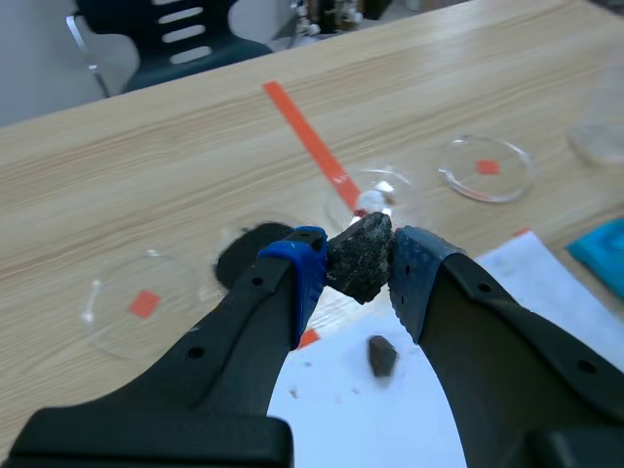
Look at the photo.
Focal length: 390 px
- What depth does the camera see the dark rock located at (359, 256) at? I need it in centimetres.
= 14.8
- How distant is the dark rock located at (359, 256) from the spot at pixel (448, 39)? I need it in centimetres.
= 50.5
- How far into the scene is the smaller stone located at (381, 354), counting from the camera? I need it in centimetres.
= 25.8
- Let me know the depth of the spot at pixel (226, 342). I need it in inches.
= 3.2
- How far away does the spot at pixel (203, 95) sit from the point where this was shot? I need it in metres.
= 0.458
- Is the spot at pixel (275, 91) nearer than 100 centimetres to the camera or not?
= Yes.
